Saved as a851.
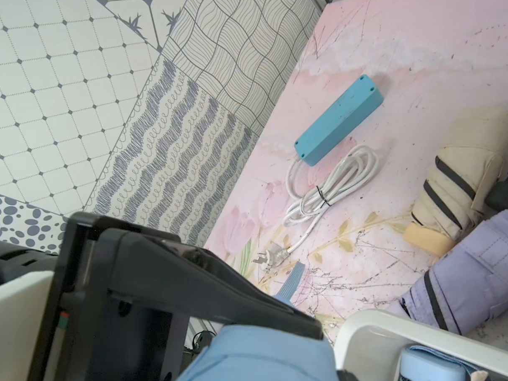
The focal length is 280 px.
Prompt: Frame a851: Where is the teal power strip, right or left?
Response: right

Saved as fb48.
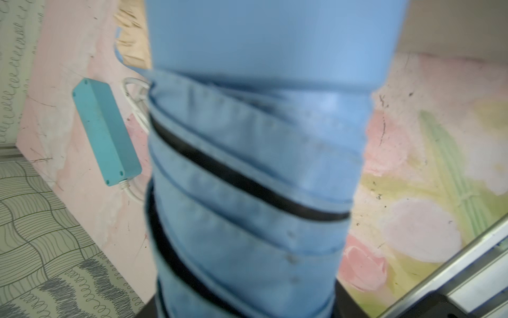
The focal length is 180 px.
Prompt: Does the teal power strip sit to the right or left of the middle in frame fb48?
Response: left

